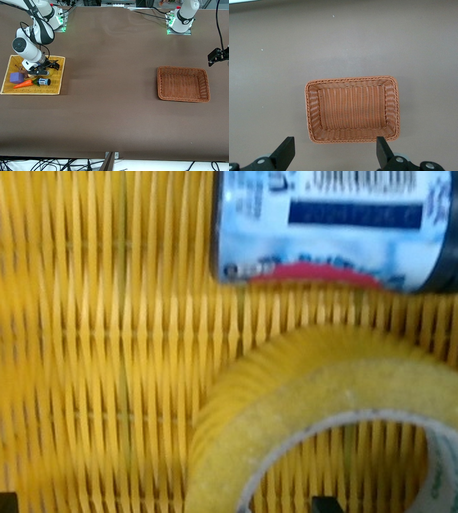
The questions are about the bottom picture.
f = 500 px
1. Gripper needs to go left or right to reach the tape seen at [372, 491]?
right
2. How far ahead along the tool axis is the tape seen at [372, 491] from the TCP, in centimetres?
3.0
